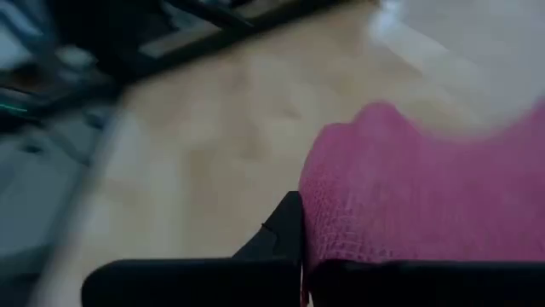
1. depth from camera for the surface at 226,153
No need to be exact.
roughly 29 centimetres
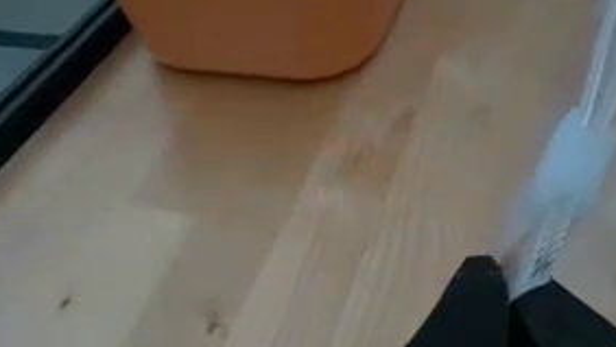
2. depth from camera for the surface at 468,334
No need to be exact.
roughly 8 centimetres
